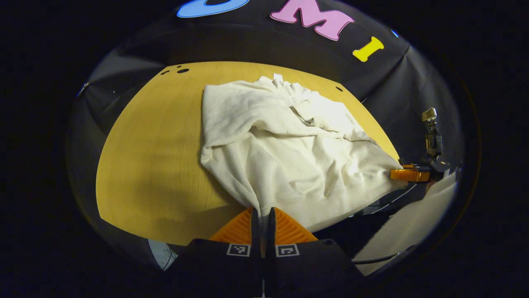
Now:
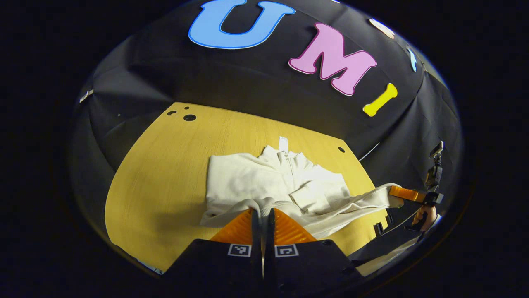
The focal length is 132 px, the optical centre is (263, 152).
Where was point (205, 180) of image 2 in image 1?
[201, 105]
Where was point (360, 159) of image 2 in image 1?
[361, 101]
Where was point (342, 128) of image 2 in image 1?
[336, 70]
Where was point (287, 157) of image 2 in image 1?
[283, 84]
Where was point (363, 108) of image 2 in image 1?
[353, 53]
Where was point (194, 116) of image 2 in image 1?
[187, 69]
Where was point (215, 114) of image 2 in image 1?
[207, 65]
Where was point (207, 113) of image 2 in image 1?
[199, 65]
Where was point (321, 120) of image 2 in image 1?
[313, 61]
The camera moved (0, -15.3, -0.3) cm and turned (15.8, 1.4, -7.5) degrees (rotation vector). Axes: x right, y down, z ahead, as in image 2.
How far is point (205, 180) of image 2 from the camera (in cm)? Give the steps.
Match in image 1: (201, 105)
Lens distortion: too large to triangulate
Depth by eye ≈ 31.6 cm
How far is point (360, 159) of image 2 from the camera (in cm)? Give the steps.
Match in image 1: (361, 101)
Lens distortion: too large to triangulate
Depth by eye ≈ 85.9 cm
